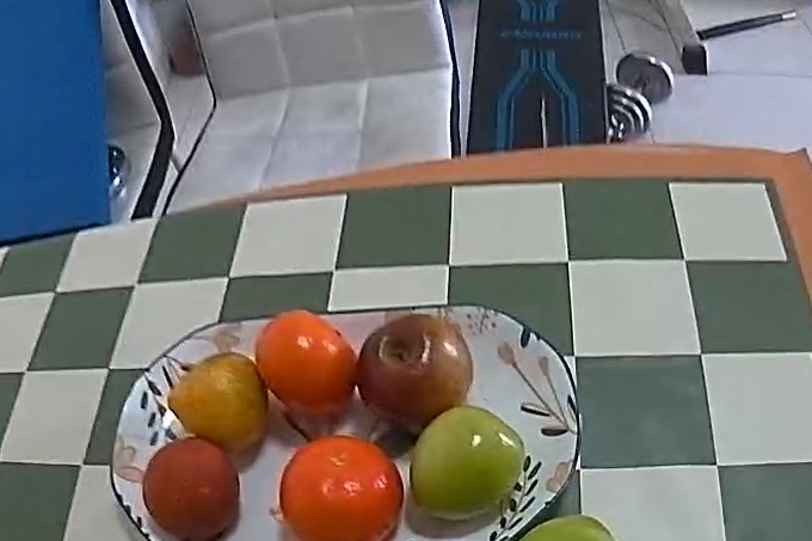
[request] Which side of centre would the oval plate at <548, 392> appear on in a copy of this photo wrongly mirrored left-to-right once, right or left?
Options: left | right
[reply] left
[request] If the camera photo were rotated 180 degrees, which side of the brown apple at <416, 366> would the yellow pear appear on: right or left?
Options: right | left
[reply] right
[request] Which side of the green apple at <467, 462>, right or left from the camera's view, is nearer to the yellow pear for a hand to reach in?
Options: left | right
[reply] left
[request] If the photo is revealed on screen with an upward wipe, which of the yellow pear or the dark red fruit at <192, 489> shows up first?
Options: the dark red fruit | the yellow pear
[reply] the dark red fruit
[request] Starting from the centre of the picture, which direction leads away from the oval plate at <548, 392>, right or left?
Options: left | right
[reply] left
[request] With x set to the green apple at <467, 462>'s center column, would img[:, :x] contain the dark red fruit at <192, 489>'s center?
Options: no | yes
[reply] yes
